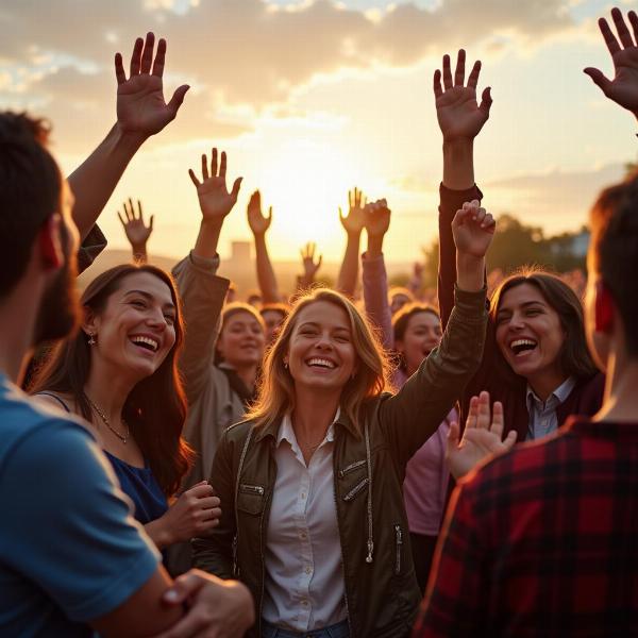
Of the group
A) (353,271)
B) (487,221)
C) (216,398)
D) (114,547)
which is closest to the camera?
(114,547)

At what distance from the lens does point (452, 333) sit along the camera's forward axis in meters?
3.20

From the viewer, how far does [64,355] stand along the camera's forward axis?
344cm

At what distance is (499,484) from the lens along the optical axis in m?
1.60

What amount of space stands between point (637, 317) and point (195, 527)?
2105 millimetres

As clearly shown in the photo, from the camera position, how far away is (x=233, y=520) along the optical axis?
11.7 feet

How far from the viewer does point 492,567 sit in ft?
5.23

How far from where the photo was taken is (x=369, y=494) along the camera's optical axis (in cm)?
327

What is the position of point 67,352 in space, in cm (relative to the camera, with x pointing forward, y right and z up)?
(345, -118, -16)

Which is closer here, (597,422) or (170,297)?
(597,422)

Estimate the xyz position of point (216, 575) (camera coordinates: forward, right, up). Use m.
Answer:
(3.33, -0.46, -1.16)

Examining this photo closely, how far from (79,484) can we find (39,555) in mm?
160

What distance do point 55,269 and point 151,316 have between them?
1.95 m

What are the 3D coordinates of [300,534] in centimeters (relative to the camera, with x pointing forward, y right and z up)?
(327, -8, -95)

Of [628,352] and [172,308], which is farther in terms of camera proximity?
[172,308]

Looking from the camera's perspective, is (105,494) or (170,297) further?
(170,297)

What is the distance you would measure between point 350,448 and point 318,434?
0.24 meters

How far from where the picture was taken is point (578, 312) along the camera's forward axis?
3945 mm

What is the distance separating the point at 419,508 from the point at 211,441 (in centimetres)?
150

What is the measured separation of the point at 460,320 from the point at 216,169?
2.29 m

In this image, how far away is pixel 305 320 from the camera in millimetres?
3900

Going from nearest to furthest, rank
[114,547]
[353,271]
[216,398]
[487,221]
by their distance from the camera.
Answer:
[114,547] → [487,221] → [216,398] → [353,271]

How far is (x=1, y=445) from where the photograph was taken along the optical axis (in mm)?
1407
